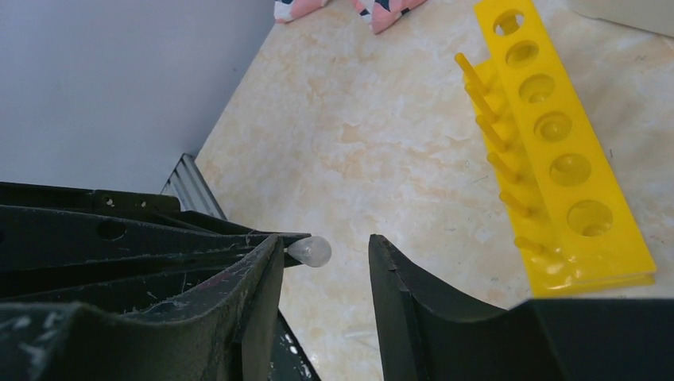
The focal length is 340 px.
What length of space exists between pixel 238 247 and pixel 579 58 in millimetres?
340

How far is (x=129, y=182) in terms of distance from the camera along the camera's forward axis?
0.713m

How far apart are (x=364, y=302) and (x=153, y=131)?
555mm

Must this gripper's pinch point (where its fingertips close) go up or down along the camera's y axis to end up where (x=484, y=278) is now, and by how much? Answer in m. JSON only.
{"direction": "down", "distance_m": 0.058}

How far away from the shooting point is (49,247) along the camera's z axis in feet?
0.375

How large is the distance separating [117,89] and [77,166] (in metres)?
0.170

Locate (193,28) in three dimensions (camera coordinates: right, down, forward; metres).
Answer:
(-0.260, -0.298, 0.616)

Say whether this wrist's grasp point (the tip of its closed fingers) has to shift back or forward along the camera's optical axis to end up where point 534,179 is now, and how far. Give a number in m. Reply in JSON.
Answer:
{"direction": "forward", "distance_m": 0.143}

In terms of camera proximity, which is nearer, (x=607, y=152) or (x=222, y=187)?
(x=607, y=152)

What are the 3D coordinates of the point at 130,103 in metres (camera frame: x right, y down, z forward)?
(-0.382, -0.165, 0.630)

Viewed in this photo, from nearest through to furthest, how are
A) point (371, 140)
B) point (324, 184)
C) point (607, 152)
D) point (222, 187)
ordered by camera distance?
point (607, 152) → point (371, 140) → point (324, 184) → point (222, 187)

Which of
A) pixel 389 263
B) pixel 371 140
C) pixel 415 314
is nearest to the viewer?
pixel 415 314

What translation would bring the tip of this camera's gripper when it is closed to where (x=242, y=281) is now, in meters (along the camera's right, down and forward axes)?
(-0.021, 0.003, -0.059)

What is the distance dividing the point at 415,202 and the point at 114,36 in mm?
558

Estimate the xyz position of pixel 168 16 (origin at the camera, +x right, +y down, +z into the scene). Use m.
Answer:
(-0.290, -0.305, 0.586)

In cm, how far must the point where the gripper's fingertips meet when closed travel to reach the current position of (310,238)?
1.5

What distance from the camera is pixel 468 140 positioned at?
0.354 m

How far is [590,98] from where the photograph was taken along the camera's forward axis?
29.5 cm

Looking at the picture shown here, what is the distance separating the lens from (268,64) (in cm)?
62.6

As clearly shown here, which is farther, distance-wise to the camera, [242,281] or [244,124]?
[244,124]

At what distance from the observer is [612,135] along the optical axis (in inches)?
10.97

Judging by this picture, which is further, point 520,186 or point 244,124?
point 244,124

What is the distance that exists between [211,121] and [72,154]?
0.256 meters

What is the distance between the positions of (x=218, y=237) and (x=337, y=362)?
0.302 metres

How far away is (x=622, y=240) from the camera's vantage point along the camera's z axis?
0.188 m

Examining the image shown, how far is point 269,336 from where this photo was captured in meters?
0.111

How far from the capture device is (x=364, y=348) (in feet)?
1.216
